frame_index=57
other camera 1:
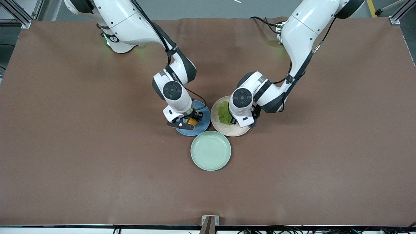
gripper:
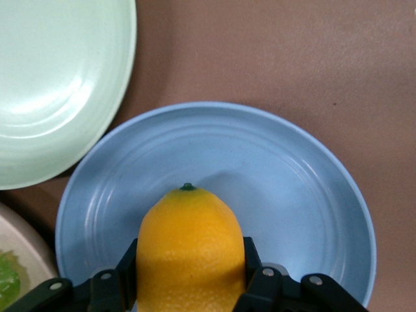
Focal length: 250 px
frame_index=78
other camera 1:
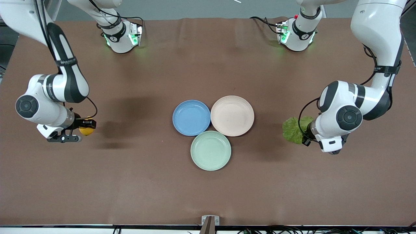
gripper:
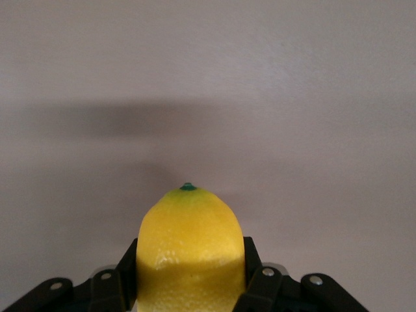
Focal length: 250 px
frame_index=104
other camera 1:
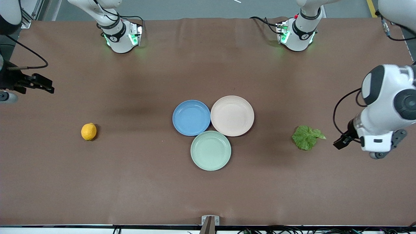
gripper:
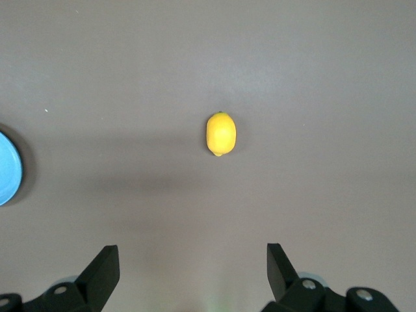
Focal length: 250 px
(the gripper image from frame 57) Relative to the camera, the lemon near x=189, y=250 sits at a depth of eleven centimetres.
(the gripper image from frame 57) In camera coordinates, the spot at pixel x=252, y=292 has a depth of nine centimetres.
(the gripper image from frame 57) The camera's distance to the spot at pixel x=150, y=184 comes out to sixteen centimetres.
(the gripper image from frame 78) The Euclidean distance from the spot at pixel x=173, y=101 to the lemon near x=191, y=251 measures twelve centimetres.
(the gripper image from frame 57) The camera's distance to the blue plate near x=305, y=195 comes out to fifteen centimetres.
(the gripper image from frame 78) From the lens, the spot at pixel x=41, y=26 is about eighteen centimetres away.
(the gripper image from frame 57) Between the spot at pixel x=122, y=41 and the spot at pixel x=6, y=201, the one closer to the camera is the spot at pixel x=122, y=41.
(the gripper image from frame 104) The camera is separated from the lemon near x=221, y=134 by fifty centimetres.
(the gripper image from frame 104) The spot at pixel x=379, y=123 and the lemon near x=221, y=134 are thirty-six centimetres apart.
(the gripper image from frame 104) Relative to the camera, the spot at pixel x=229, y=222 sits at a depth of sixty centimetres.
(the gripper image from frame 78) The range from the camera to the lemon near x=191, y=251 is eleven centimetres.
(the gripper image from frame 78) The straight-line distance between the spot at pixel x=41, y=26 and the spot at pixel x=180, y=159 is fourteen centimetres.
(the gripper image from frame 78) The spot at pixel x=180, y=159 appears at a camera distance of twenty-one centimetres.
